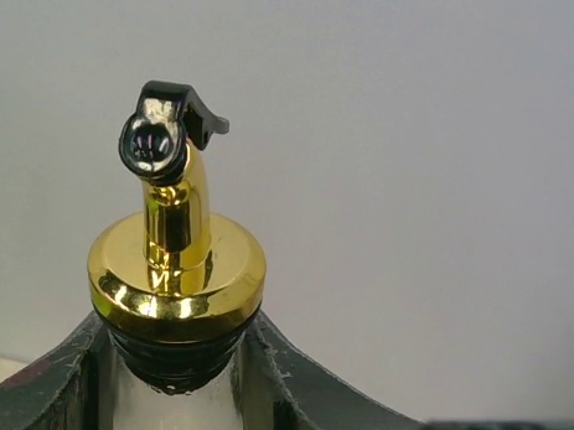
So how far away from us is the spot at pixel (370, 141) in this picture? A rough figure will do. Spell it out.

thirty-six centimetres

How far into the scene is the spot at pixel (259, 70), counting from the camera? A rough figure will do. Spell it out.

thirty-four centimetres

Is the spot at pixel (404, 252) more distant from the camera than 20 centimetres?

yes

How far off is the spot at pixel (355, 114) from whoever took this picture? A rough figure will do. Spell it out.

thirty-five centimetres

